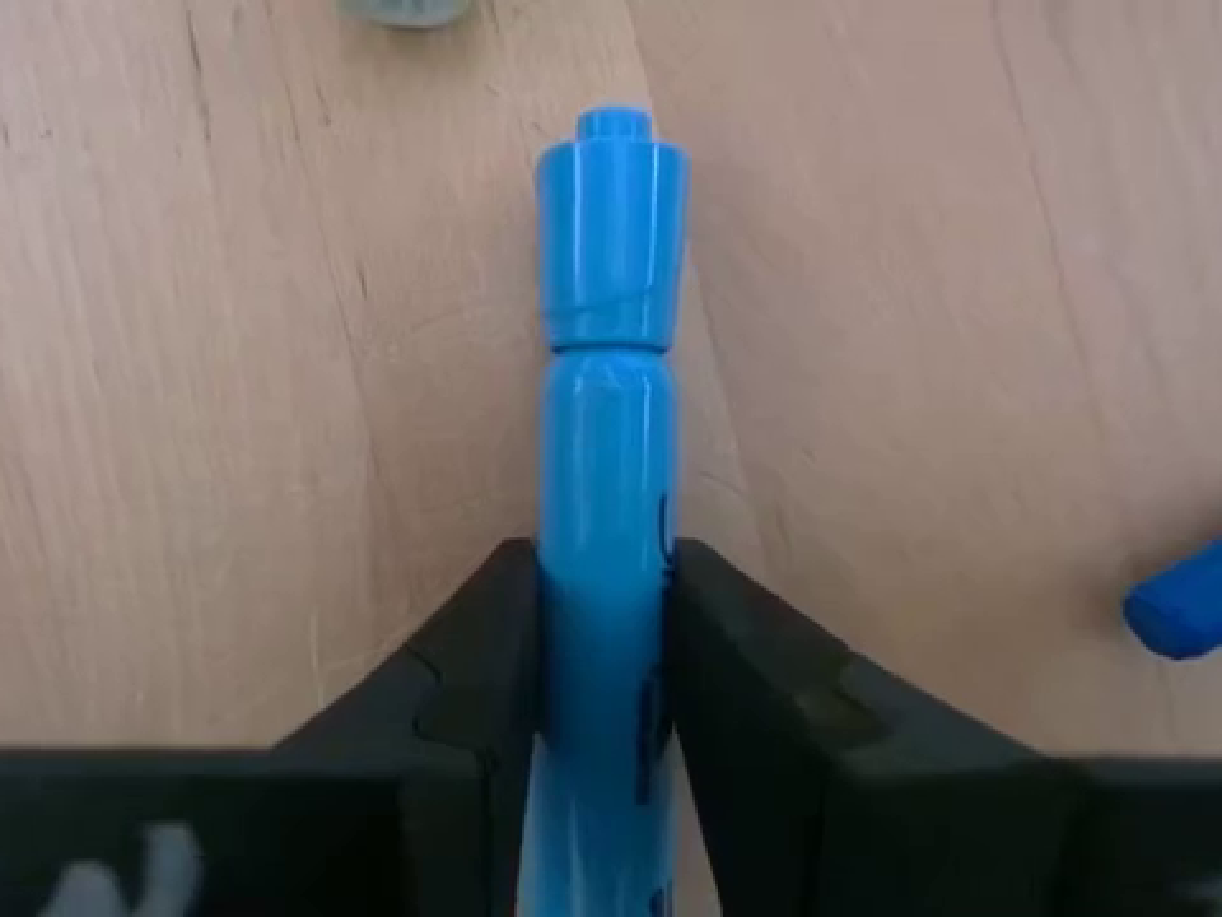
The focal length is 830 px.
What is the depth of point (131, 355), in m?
0.098
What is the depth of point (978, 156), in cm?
9.5
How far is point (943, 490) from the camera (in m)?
0.097
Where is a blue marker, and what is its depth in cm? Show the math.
Pixel: (612, 177)
Opposite edges: (541, 512), (673, 515)
Apparent size = sqrt((673 - 541)^2 + (515 - 512)^2) = 132 px
Real size: about 1.4 cm
Depth = focal length * real size / apparent size = 830 * 1.4 / 132 = 8.8 cm
